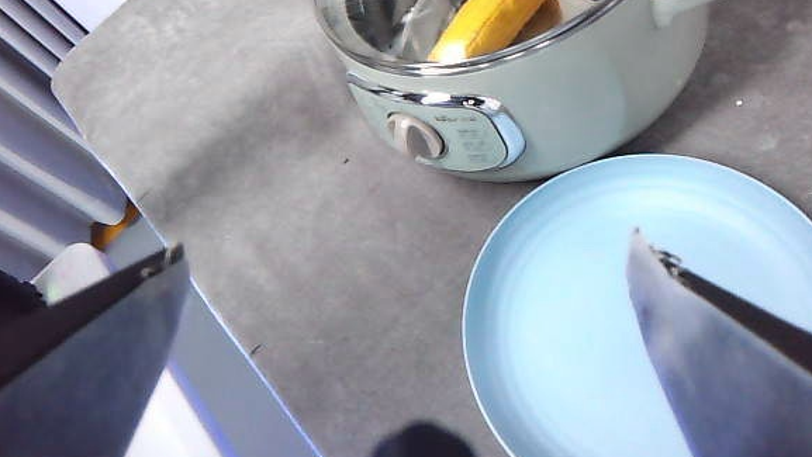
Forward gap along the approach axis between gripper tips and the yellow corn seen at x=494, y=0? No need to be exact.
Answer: approximately 32cm
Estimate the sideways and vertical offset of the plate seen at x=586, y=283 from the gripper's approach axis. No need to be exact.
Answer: right 10cm, down 14cm
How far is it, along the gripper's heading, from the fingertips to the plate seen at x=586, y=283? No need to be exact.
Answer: approximately 21cm
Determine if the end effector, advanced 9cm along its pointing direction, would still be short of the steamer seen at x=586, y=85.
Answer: yes
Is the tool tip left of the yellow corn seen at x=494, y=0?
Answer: yes
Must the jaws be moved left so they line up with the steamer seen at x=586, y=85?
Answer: no
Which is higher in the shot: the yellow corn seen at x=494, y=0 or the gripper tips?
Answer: the yellow corn seen at x=494, y=0
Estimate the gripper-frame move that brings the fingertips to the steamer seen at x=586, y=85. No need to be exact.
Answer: right 10cm, down 3cm, forward 22cm
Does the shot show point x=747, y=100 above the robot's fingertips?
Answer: yes
